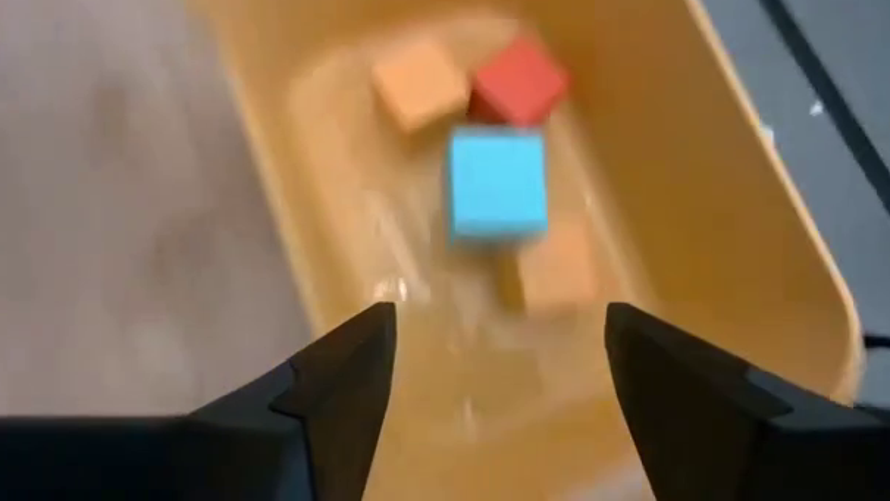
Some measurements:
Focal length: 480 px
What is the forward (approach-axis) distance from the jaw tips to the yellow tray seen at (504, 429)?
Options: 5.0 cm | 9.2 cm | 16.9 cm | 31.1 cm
5.0 cm
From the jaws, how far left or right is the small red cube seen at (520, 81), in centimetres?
1.4 cm to the right.
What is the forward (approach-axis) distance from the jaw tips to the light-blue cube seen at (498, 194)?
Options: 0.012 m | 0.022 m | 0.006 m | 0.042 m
0.042 m
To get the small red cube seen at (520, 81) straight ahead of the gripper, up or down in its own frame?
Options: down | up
up
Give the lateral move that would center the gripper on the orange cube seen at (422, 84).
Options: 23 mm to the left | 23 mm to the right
23 mm to the left
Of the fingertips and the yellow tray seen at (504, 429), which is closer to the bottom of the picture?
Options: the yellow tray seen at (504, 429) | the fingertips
the yellow tray seen at (504, 429)
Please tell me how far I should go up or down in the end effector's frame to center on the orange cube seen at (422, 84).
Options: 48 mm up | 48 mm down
48 mm up
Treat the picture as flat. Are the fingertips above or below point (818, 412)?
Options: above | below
above
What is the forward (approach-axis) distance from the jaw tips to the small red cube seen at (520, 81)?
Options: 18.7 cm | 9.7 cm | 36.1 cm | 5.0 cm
9.7 cm
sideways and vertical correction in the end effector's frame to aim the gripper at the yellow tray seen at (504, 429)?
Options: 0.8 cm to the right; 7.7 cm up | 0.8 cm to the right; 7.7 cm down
0.8 cm to the right; 7.7 cm down
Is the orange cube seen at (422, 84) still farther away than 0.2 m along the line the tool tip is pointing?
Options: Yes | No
No
